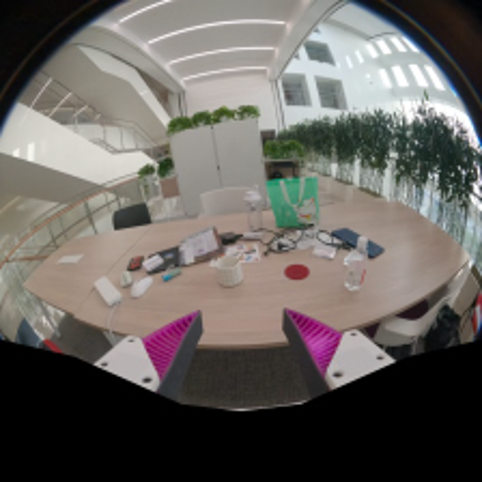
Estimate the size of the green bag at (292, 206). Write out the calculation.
Real span ≈ 24.1 cm
Opposite edges: (292, 179), (292, 227)
Apparent span = 227 − 179 = 48 px
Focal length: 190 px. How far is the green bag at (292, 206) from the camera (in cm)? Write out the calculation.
Depth = focal length × real span ÷ apparent span = 190 × 24.1 ÷ 48 = 95.4 cm
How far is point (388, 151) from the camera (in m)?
1.957
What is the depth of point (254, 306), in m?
0.521
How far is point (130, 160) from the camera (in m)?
4.476
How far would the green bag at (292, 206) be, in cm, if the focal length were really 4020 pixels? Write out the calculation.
Depth = focal length × real span ÷ apparent span = 4020 × 24.1 ÷ 48 = 2018.4 cm
